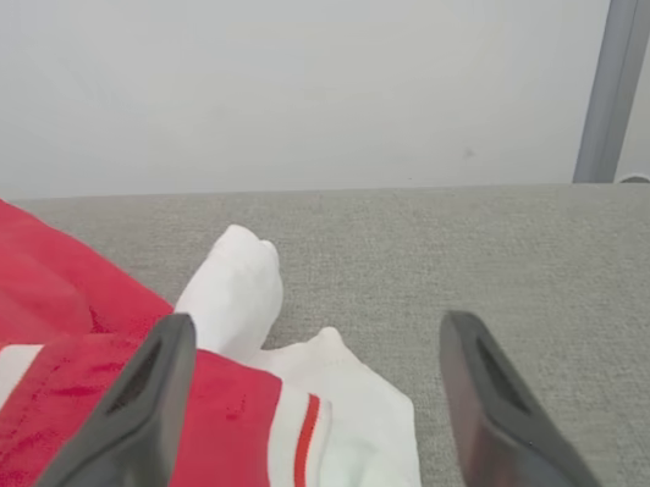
Query: For this image, determine the depth of pixel [7, 277]. Report lengths in mm. Answer in JSON.
Result: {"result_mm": 262}
Query: Is pixel [455, 286] further away from the camera than pixel [293, 103]? Answer in JSON.
Result: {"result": false}
Query: How far is pixel [169, 247] beyond pixel [215, 327] as seen from the camera? Report lengths in mm. Answer in JSON.
Result: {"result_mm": 137}
